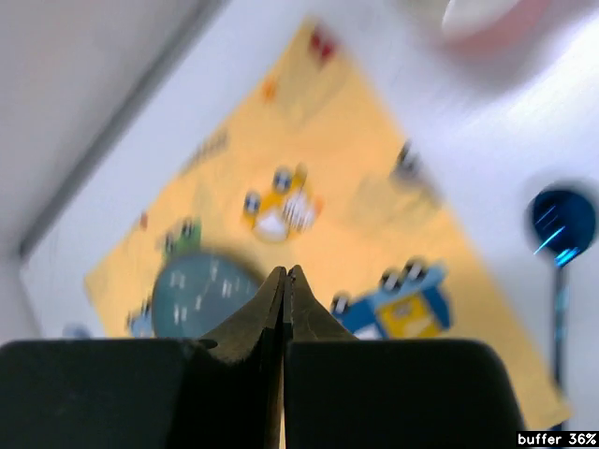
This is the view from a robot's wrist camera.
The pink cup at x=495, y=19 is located 9.1 inches from the end effector's fingertips.
